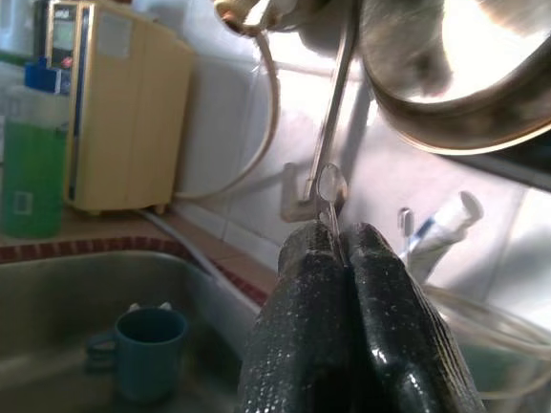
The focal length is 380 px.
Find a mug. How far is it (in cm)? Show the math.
Pixel: (143, 347)
Endpoints: (88, 341), (180, 358)
Size in pixels = √((180 - 88)² + (358 - 341)²) = 94 px
Physical size ≈ 11.2 cm
Depth = focal length · physical size / size in pixels = 380 · 11.2 / 94 = 45.3 cm
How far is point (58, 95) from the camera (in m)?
0.447
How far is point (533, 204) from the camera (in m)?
0.367
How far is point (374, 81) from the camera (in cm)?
39.7
